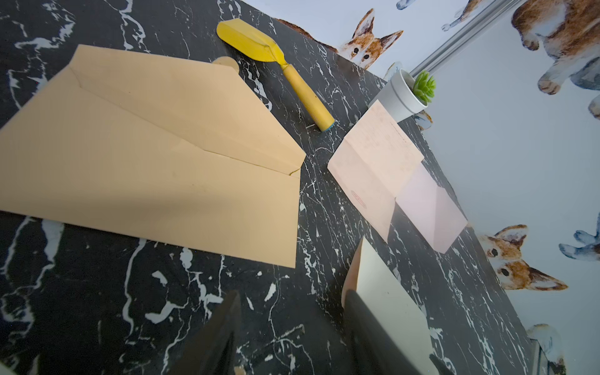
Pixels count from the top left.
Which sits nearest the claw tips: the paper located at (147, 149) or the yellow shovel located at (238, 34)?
The paper.
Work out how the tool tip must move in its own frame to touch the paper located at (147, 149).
11.8 cm left, 3.4 cm up and 10.0 cm forward.
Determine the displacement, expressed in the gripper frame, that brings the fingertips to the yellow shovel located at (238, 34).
7.1 cm left, 12.6 cm up and 26.3 cm forward.
